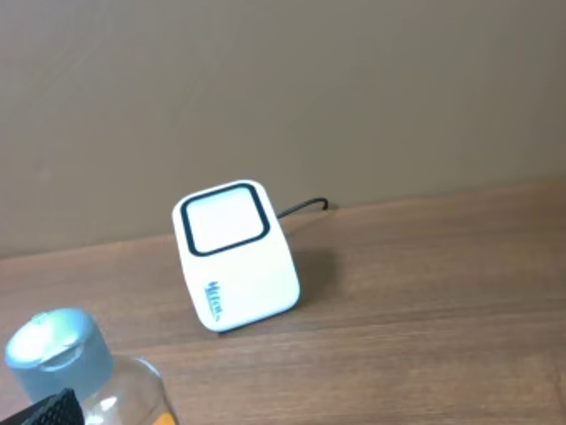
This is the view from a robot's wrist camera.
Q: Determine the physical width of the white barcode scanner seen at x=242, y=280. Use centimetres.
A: 9 cm
